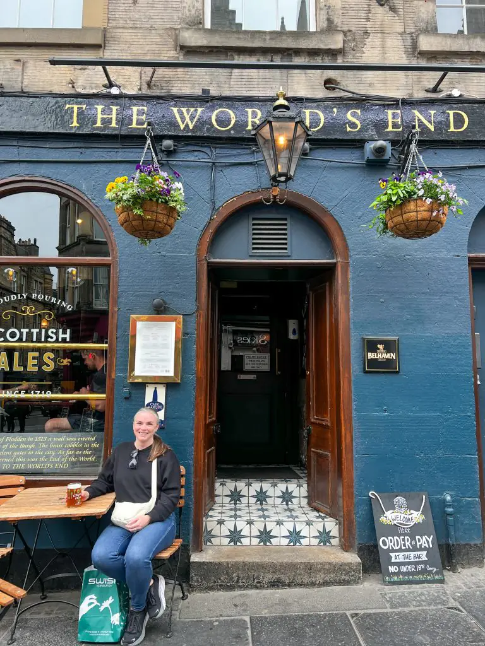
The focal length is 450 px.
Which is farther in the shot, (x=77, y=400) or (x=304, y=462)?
(x=304, y=462)

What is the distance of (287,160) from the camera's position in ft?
13.1

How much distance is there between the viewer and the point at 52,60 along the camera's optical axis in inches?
174

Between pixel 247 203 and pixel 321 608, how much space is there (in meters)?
3.85

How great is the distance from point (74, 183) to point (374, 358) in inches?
142

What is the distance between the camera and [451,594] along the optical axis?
3.99m

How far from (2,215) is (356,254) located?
12.5ft

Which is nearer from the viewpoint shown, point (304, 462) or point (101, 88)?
point (101, 88)

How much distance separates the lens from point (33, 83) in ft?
16.4

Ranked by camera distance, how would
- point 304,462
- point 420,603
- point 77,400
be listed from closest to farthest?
point 420,603 → point 77,400 → point 304,462

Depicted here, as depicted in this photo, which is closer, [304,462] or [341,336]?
[341,336]

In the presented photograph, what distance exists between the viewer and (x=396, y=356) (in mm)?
4562

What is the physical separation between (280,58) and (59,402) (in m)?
4.50

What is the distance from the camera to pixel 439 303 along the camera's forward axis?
15.4 feet

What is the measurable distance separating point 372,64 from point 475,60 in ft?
5.60

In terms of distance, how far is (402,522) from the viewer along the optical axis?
4.32 metres

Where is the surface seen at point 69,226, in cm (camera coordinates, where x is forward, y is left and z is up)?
(484, 185, 104)

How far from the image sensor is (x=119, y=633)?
131 inches

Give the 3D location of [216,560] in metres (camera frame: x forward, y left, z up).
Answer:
(4.16, 0.24, -2.19)

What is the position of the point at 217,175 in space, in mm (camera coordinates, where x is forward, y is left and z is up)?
(4809, 266, 1570)

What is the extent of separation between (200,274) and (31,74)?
117 inches

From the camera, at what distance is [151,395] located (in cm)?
446

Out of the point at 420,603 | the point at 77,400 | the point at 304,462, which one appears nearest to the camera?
the point at 420,603
